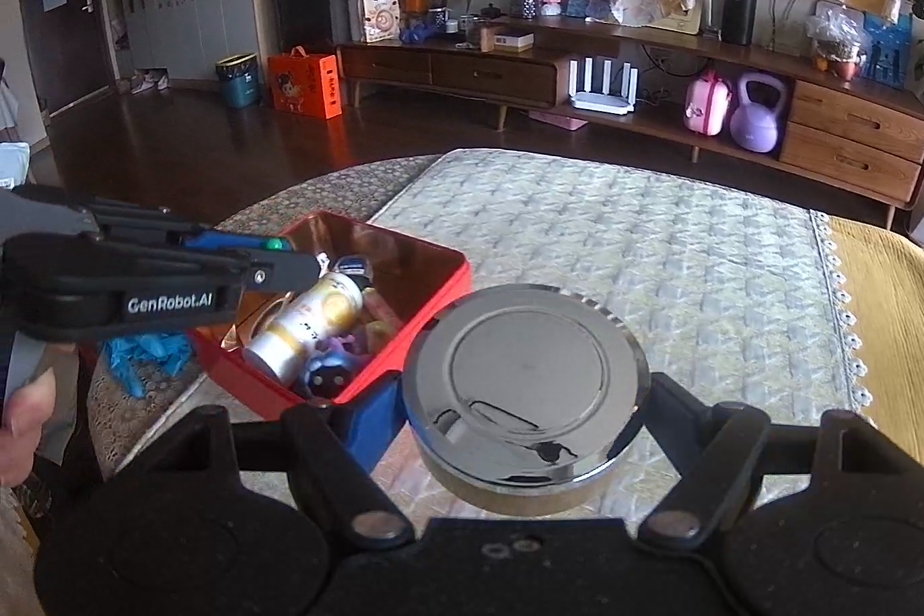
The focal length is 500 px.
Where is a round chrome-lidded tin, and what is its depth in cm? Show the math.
Pixel: (525, 370)
Edge pixels: (406, 360), (634, 436)
Size in pixels = sqrt((634 - 406)^2 + (436 - 360)^2) = 240 px
Physical size ≈ 5.7 cm
Distance = focal length * physical size / size in pixels = 500 * 5.7 / 240 = 11.9 cm
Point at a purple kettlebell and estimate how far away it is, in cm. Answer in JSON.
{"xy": [758, 118], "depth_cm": 149.1}
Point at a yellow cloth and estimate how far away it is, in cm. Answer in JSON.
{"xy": [916, 343], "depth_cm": 39.5}
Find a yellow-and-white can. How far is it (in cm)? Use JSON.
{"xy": [307, 326], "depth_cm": 35.0}
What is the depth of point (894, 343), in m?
0.398
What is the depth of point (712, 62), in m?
1.600
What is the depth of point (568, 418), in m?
0.108
